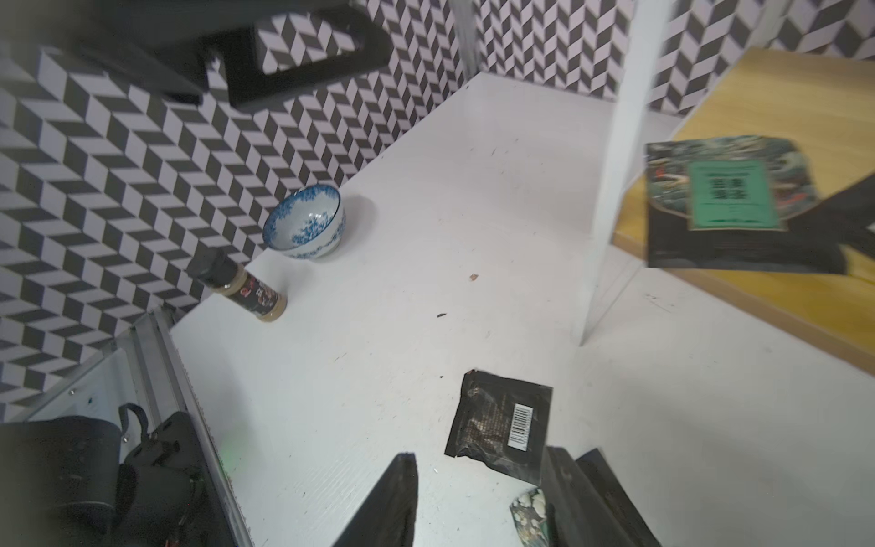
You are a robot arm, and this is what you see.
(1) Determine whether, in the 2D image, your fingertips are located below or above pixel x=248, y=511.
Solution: above
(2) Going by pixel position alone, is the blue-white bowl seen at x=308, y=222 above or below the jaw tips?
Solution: above
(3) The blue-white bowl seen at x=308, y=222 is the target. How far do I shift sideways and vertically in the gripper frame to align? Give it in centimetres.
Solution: 22.6cm to the left, 3.4cm down
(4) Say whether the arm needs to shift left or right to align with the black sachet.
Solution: right
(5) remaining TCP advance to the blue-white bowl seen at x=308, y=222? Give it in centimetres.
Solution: roughly 37.4cm
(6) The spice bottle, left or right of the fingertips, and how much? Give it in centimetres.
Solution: 25.3cm to the left
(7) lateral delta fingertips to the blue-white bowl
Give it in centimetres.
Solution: 22.6cm to the left
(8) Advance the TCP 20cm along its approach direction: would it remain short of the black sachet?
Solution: no
